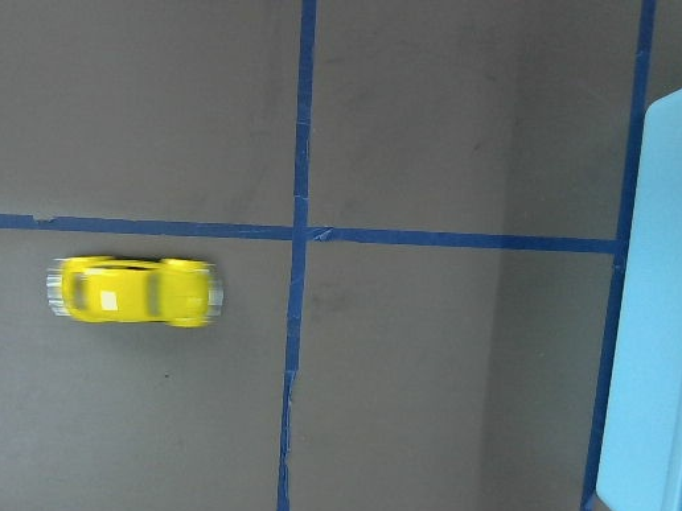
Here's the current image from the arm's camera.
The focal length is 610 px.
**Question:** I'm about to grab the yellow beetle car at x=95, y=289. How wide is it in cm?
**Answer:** The yellow beetle car at x=95, y=289 has a width of 4.3 cm.

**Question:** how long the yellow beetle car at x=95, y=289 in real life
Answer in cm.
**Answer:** In real life, the yellow beetle car at x=95, y=289 is about 12.7 cm long.

